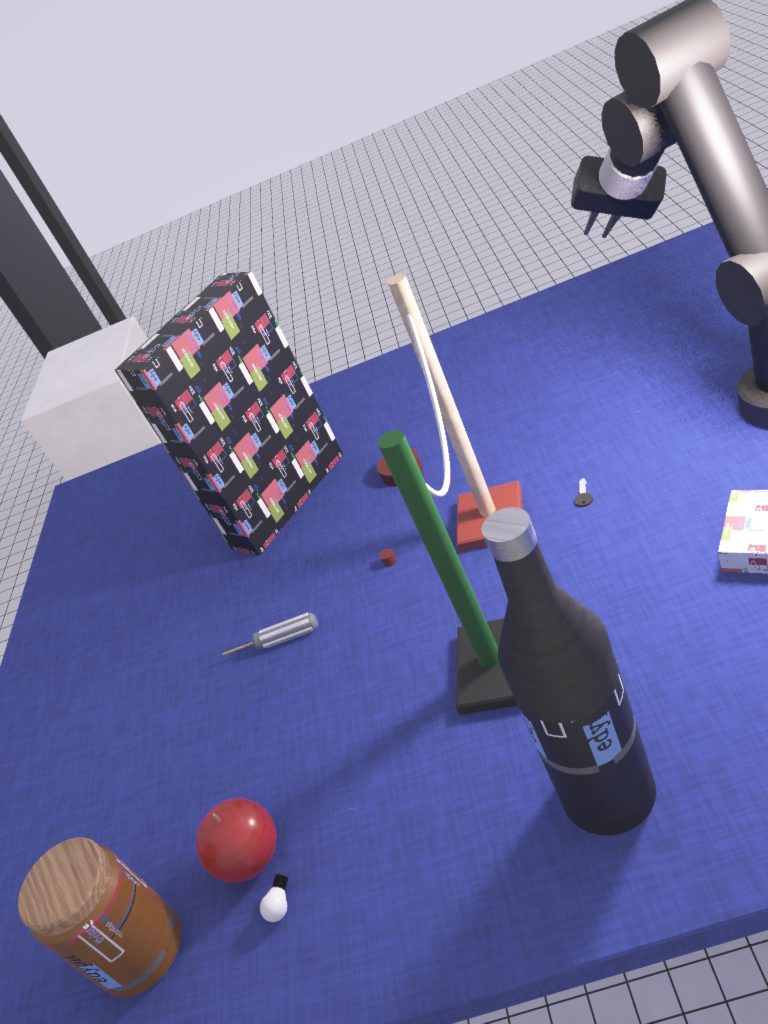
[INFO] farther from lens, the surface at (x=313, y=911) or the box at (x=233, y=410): the box at (x=233, y=410)
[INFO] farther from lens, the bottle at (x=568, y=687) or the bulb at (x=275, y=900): the bulb
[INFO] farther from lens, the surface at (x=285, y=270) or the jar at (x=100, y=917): the surface at (x=285, y=270)
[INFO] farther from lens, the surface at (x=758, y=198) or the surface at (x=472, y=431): the surface at (x=472, y=431)
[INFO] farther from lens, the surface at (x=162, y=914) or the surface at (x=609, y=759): the surface at (x=162, y=914)
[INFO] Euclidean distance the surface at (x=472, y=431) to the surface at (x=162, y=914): 27 inches
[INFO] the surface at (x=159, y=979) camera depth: 29 inches
